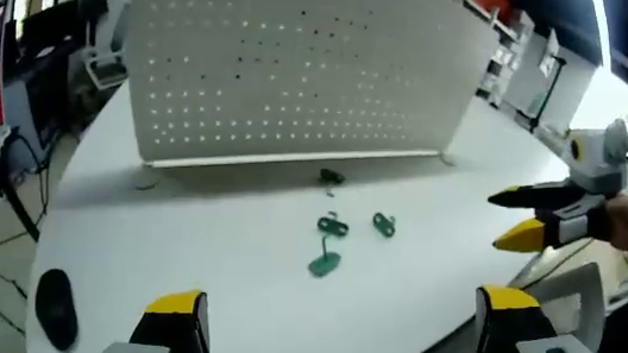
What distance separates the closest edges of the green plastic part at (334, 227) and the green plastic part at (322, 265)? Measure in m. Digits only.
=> 0.034
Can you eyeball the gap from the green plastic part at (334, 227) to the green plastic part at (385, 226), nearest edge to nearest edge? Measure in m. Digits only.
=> 0.052
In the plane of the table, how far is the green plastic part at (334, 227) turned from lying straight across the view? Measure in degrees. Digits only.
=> 15
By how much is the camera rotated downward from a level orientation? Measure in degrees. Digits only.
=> 38
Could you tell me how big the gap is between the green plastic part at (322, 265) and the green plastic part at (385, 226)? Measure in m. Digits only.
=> 0.087
